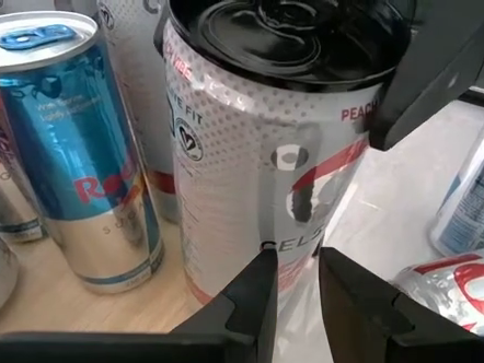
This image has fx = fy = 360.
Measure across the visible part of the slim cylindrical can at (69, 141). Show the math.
Physical span ≈ 4.7 cm
Edge pixels: (19, 174), (121, 109)
Span in the image = sqrt((121 - 19)^2 + (174 - 109)^2) = 121 px
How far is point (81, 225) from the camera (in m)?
0.161
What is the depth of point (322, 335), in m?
0.236
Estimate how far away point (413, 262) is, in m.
0.278
